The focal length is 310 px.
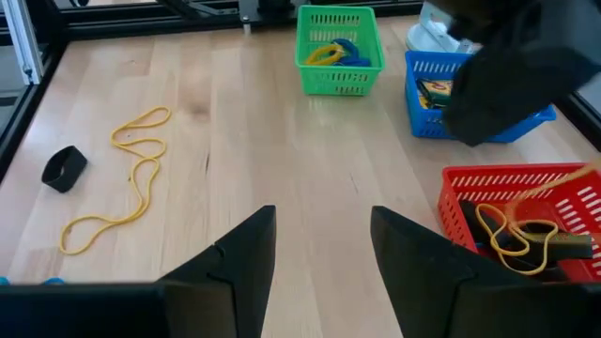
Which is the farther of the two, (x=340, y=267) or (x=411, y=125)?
(x=411, y=125)

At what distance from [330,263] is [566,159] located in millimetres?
324

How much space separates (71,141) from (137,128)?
7.9 cm

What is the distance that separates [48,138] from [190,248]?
0.253 m

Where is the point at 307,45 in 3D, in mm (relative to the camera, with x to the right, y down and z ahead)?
(13, -191, 479)

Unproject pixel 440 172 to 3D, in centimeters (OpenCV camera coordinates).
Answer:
(16.7, 0.6, 35.8)

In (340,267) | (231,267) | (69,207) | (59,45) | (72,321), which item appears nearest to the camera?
(72,321)

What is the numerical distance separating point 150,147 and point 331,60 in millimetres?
278

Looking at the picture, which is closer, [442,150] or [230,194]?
[230,194]

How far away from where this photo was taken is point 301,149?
1.229 feet

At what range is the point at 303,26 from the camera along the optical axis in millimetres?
458

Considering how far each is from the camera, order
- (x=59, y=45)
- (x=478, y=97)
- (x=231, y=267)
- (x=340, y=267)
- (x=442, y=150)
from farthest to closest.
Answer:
(x=59, y=45) > (x=442, y=150) > (x=340, y=267) > (x=478, y=97) > (x=231, y=267)

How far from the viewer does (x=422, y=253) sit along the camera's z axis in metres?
0.072

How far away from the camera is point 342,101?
42.4 centimetres

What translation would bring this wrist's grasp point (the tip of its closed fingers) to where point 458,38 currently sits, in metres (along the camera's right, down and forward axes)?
(0.077, -0.089, 0.057)

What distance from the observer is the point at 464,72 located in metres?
0.125

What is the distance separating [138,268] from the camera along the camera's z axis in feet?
0.951

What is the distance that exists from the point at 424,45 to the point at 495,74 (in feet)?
1.440

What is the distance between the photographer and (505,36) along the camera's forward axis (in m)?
0.107

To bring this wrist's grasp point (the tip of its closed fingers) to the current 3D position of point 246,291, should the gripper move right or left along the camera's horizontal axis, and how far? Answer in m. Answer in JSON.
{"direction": "left", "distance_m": 0.022}

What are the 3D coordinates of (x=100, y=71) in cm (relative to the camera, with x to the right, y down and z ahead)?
(-30.2, -14.4, 45.9)

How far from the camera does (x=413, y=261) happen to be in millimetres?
77

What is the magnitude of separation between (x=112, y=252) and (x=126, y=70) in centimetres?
29.2

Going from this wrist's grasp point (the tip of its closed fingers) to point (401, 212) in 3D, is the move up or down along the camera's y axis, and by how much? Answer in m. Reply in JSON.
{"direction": "down", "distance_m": 0.030}

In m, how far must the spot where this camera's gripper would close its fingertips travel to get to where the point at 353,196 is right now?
0.234

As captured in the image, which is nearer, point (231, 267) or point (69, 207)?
point (231, 267)

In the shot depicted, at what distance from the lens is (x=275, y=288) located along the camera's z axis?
280mm
